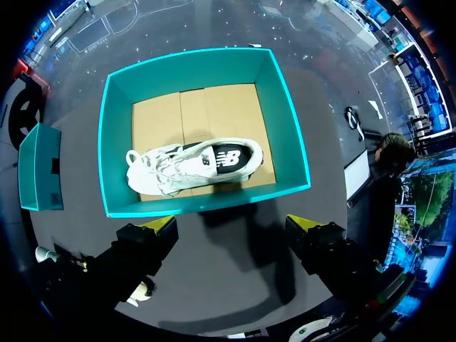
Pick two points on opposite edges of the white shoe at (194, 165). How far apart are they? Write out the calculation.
Real size ≈ 7.7 cm
Edge pixels: (192, 144), (198, 187)
Size in the image = √((198 - 192)² + (187 - 144)²) = 43 px
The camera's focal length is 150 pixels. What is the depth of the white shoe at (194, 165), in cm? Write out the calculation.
Distance = focal length · real size / size in the image = 150 · 7.7 / 43 = 26.9 cm
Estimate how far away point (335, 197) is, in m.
0.398
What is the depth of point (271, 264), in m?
0.351
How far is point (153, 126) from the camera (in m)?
0.343
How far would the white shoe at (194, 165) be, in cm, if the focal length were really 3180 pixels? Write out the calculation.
Distance = focal length · real size / size in the image = 3180 · 7.7 / 43 = 569.4 cm
